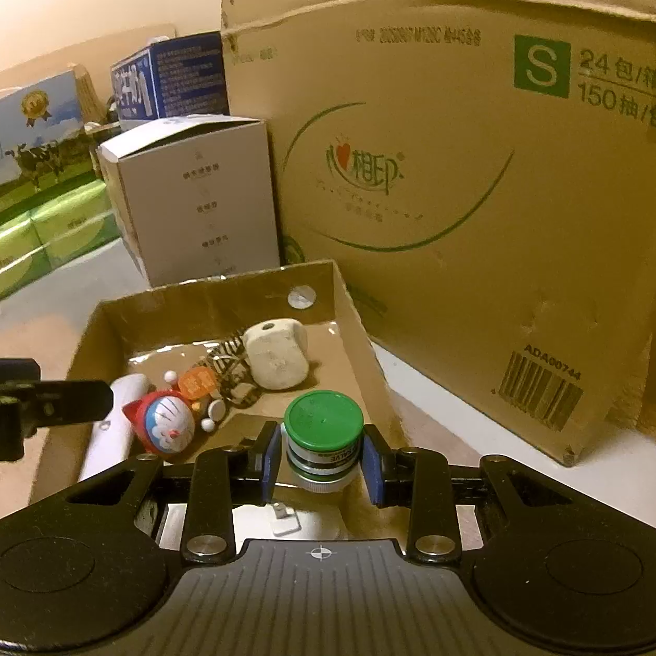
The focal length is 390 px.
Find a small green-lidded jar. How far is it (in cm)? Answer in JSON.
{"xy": [322, 424], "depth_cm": 12.8}
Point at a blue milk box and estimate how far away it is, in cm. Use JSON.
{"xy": [178, 76], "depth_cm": 33.3}
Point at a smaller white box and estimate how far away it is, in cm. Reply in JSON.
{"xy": [189, 184], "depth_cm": 29.0}
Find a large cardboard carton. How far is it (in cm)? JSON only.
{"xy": [496, 154], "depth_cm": 17.1}
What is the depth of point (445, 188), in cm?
20.8
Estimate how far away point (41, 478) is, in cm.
17.5
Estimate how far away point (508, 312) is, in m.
0.216
